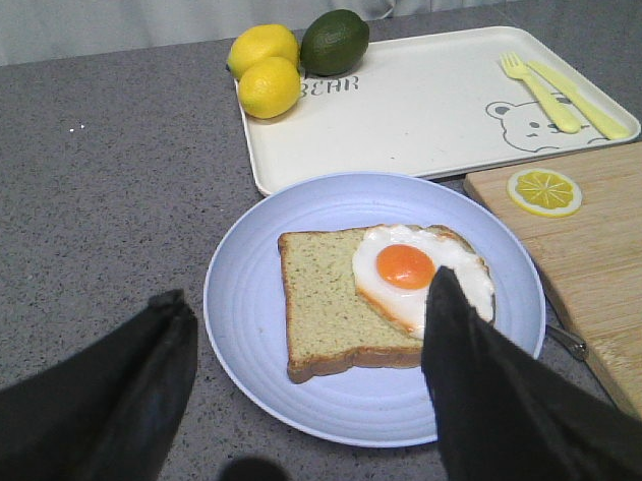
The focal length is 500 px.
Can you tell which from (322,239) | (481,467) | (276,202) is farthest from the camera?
(276,202)

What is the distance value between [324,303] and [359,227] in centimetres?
10.3

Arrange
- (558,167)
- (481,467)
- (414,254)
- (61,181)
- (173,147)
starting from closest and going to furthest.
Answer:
(481,467)
(414,254)
(558,167)
(61,181)
(173,147)

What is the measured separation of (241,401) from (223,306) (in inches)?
2.51

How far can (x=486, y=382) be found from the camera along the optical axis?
89 millimetres

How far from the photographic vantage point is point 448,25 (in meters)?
0.688

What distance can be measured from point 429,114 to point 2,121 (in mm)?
469

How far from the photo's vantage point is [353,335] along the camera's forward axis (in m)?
0.318

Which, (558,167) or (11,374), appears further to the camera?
(558,167)

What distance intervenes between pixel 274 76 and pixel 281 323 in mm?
273

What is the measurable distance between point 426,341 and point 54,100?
1.963ft

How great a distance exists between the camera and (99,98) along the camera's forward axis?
0.578 m

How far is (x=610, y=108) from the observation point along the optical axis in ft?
1.677

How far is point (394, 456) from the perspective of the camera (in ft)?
0.954

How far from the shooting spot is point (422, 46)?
639 mm

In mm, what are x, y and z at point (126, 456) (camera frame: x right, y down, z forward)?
(-31, 34, 81)

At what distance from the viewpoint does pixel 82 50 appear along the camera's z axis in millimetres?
652

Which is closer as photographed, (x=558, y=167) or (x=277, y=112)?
(x=558, y=167)

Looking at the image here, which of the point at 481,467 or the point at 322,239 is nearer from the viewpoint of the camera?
the point at 481,467

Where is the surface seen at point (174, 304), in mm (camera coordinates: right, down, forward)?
(-28, 12, 96)

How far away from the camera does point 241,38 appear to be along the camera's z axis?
1.807ft

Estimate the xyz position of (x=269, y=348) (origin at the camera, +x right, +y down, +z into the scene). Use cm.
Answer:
(-3.4, 7.1, 33.4)

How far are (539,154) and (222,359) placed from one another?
34.3cm
